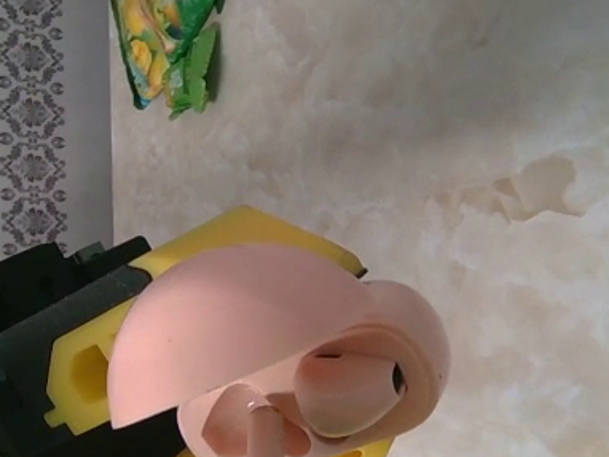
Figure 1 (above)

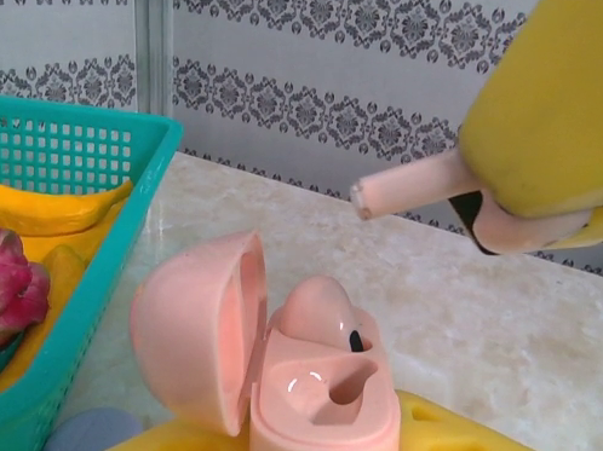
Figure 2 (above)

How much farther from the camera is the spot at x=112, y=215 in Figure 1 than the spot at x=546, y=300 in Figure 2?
11.5 inches

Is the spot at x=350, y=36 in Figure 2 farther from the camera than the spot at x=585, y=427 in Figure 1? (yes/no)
Yes

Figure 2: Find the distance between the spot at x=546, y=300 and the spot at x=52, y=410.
Approximately 16.8 inches

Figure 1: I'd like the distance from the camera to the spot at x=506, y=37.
Approximately 11.7 inches

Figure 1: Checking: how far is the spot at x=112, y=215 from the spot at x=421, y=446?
Approximately 20.7 inches

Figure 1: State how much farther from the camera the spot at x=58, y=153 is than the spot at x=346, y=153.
Approximately 12.9 inches

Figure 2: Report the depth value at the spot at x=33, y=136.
Approximately 17.1 inches

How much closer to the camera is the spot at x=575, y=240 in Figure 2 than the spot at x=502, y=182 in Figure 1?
8.7 inches

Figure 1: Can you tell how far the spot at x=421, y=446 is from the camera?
Approximately 13.1 inches

